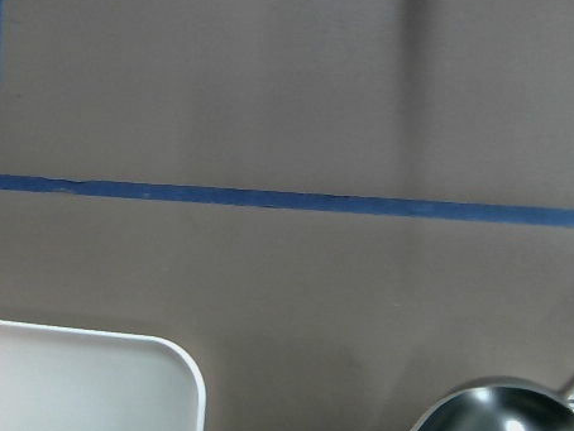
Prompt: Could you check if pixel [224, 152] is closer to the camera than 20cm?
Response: No.

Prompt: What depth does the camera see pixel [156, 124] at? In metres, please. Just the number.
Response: 0.365

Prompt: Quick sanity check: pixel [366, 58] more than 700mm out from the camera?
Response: No.

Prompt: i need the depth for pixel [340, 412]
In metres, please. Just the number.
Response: 0.338

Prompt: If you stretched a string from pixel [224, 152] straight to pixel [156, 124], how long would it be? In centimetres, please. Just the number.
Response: 4.8

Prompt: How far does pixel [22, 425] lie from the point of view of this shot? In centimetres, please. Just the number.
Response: 35.2

